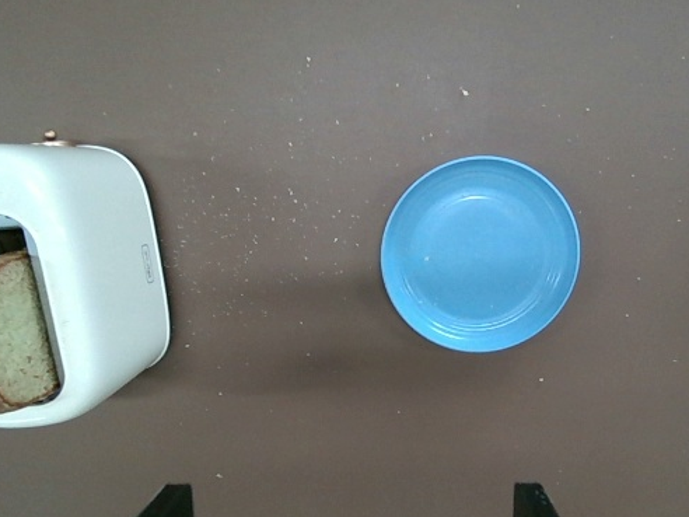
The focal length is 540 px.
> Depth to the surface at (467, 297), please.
Approx. 0.554 meters
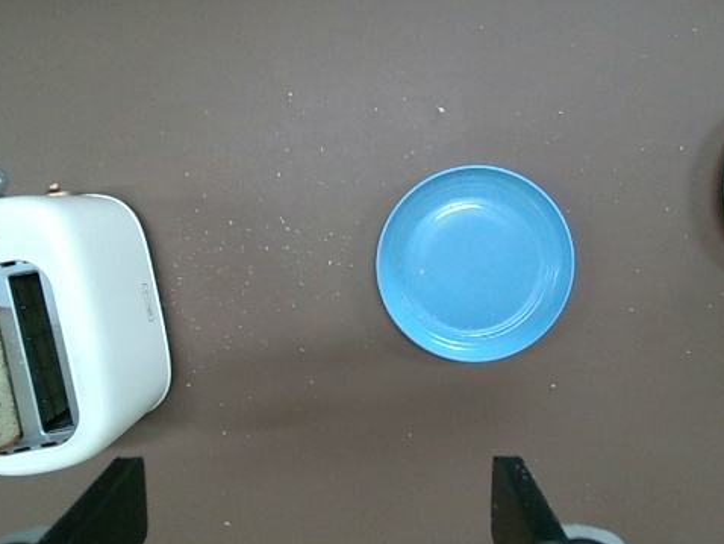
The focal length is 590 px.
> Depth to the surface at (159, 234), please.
Approx. 0.609 meters
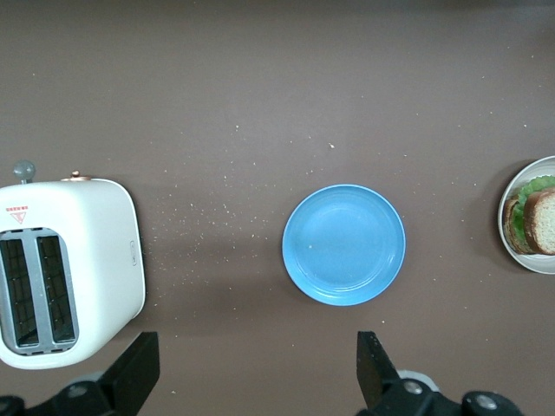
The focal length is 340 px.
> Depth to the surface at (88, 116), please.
Approx. 0.523 meters
